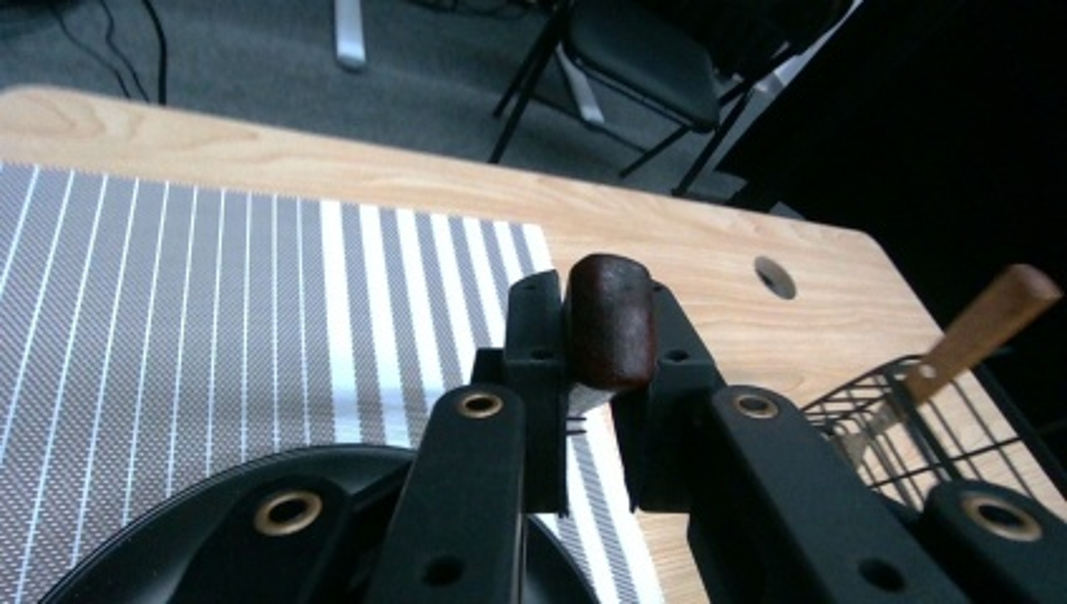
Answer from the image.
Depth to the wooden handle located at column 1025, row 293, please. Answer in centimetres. 19.3 centimetres
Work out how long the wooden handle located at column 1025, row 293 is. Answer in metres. 0.073 metres
